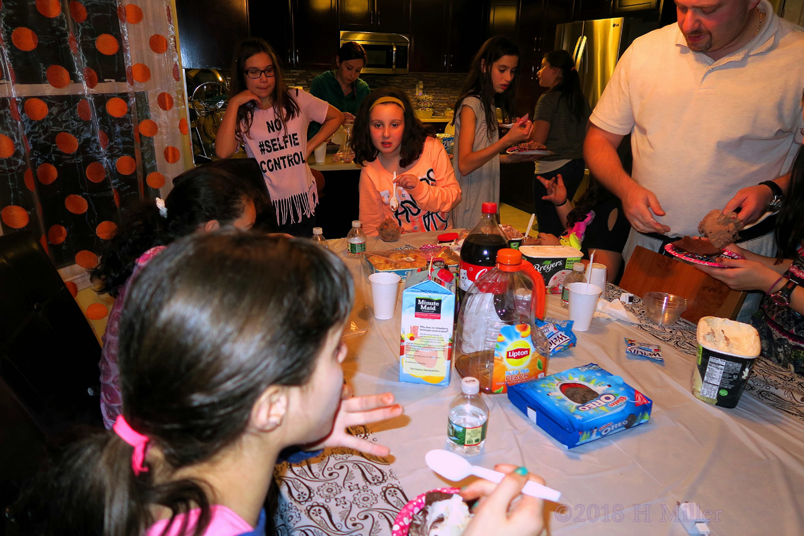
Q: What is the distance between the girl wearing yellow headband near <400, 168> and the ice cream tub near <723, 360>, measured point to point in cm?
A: 131.2 cm
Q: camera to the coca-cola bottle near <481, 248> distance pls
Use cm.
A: 117.2 cm
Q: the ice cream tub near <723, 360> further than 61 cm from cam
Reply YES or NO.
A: YES
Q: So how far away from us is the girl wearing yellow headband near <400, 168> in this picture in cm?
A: 201.5 cm
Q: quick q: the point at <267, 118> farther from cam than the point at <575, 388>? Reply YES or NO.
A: YES
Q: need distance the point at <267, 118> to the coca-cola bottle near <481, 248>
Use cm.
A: 134.3 cm
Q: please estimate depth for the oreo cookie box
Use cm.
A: 86.8 cm
